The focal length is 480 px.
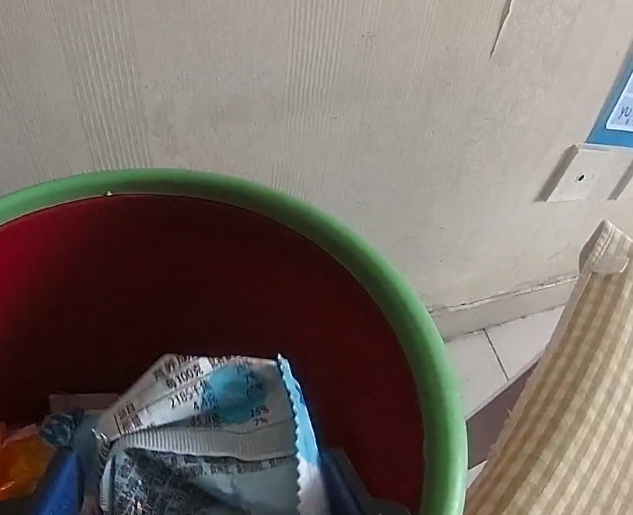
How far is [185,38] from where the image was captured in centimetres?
24.7

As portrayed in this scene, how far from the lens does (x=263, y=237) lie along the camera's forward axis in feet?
0.690

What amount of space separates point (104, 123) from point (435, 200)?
315 mm

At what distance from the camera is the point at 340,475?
0.096 m

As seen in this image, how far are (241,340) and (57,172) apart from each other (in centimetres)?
16.5

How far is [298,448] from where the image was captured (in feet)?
0.324

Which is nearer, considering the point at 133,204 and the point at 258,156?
the point at 133,204

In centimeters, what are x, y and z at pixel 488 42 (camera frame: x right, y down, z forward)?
(14.0, -16.6, 32.5)

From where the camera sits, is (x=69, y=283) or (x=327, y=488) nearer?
(x=327, y=488)

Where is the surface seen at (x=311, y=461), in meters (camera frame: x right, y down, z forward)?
(0.000, 0.045, 0.100)

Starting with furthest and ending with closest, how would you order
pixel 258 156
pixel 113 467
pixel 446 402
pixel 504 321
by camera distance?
1. pixel 504 321
2. pixel 258 156
3. pixel 446 402
4. pixel 113 467

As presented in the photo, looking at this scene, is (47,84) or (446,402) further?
(47,84)

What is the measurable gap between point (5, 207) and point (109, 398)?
17.2 centimetres

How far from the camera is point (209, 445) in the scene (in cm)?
9.8

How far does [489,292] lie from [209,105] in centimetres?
54.9

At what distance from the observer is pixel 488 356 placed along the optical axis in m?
0.749

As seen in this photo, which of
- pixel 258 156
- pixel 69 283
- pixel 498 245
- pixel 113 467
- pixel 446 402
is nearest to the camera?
pixel 113 467

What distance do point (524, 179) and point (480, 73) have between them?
178 millimetres

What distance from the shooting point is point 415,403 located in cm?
15.3

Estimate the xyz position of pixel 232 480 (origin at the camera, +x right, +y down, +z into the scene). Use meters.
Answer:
(-0.017, 0.048, 0.095)

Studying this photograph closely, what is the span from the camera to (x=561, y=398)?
20.6cm

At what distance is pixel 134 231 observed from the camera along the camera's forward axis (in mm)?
223

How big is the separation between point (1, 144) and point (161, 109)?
10.3 cm
